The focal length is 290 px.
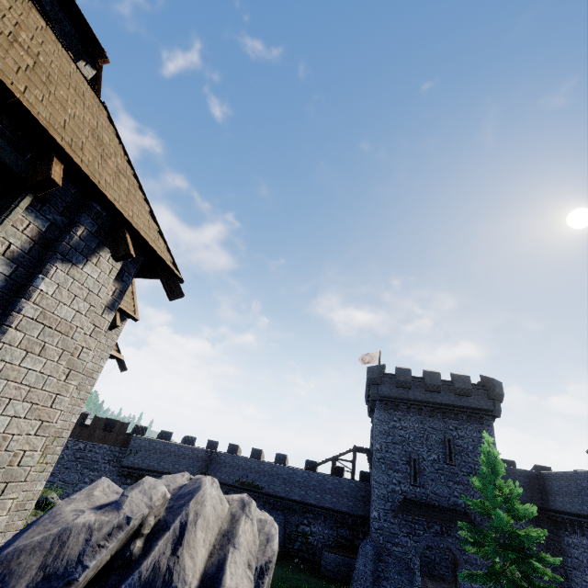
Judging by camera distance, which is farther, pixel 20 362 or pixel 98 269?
pixel 98 269

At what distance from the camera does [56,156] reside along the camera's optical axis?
12.4ft

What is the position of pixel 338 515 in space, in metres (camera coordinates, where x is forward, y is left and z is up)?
(26.78, -4.06, -20.21)

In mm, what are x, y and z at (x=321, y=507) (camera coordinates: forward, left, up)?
(27297, -2516, -19833)

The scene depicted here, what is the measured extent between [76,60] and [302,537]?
34.9 metres

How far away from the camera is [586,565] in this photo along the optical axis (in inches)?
786

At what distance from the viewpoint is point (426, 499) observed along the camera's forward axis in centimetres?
2375

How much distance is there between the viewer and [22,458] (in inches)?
157

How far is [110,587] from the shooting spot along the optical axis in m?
4.49

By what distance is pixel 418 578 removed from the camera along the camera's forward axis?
2138cm

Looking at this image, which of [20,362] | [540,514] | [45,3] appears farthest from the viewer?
[540,514]

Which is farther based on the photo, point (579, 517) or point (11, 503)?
point (579, 517)

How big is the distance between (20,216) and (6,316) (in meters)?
1.30

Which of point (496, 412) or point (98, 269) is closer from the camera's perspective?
point (98, 269)

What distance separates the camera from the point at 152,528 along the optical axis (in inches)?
213

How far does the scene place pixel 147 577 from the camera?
4.68 m

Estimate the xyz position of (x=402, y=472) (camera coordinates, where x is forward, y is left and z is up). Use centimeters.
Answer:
(2495, -924, -1517)

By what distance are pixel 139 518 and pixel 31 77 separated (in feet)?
22.2

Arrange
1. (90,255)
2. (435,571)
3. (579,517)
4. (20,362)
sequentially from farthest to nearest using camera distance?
(435,571)
(579,517)
(90,255)
(20,362)

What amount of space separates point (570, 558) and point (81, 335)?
34.5m

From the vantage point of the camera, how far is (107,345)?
27.7 feet

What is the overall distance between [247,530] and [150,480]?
2214 millimetres

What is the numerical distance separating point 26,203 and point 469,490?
103 ft
